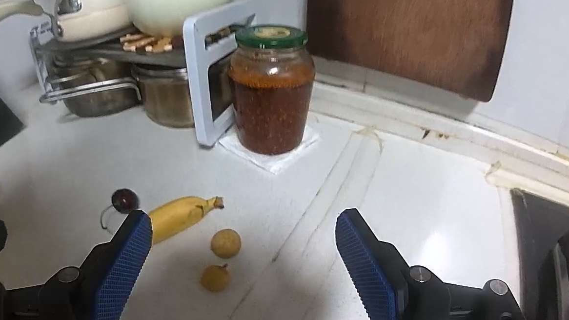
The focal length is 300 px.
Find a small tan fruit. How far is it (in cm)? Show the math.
Position in the image: (226, 242)
Opposite edges: (210, 243), (241, 243)
Size in the image = 241 - 210 = 31 px
Physical size ≈ 2.6 cm
Depth = focal length · physical size / size in the image = 300 · 2.6 / 31 = 25.2 cm
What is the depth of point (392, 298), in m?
0.065
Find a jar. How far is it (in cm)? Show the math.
Position in the image: (272, 70)
Opposite edges: (231, 82), (309, 96)
Size in the image = √((309 - 231)² + (96 - 82)²) = 79 px
Physical size ≈ 9.0 cm
Depth = focal length · physical size / size in the image = 300 · 9.0 / 79 = 34.2 cm
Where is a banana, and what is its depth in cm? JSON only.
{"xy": [180, 213], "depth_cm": 26.5}
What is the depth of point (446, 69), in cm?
30.3
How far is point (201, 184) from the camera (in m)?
0.336
